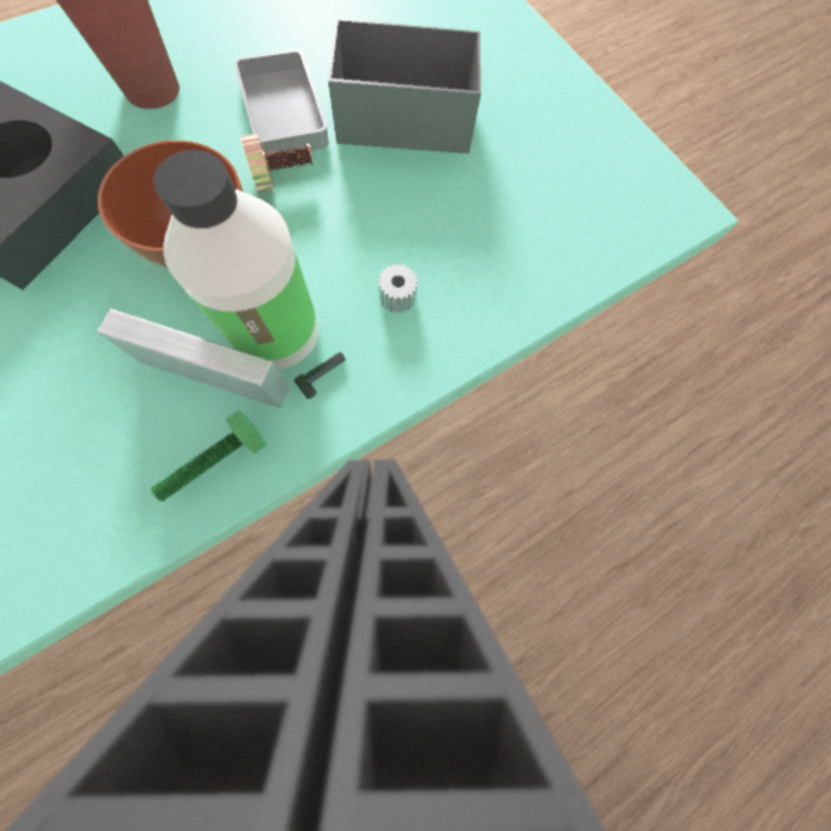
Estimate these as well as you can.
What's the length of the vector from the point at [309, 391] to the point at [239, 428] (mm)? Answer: 53
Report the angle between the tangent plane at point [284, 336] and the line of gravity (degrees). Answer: 0
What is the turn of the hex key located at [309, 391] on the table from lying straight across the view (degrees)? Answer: 38
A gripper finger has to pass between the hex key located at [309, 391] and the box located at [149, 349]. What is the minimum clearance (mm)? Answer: 5
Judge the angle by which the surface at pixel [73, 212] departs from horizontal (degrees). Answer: 90
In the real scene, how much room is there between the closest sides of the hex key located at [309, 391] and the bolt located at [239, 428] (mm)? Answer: 39
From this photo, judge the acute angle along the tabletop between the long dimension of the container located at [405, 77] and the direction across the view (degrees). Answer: 2
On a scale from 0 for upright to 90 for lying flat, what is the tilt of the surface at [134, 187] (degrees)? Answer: 14
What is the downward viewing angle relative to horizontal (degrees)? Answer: 74
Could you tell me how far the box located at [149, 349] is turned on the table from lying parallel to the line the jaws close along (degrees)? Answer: 18
